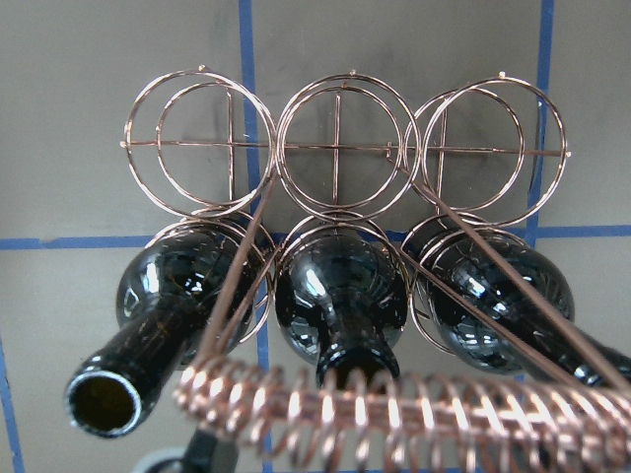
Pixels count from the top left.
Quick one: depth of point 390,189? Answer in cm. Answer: 38.5
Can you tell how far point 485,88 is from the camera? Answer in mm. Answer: 371
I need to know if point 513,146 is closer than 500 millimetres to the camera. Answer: Yes
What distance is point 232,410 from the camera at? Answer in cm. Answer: 7.7
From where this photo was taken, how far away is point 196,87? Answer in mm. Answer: 317
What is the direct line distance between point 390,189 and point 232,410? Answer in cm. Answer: 32.4
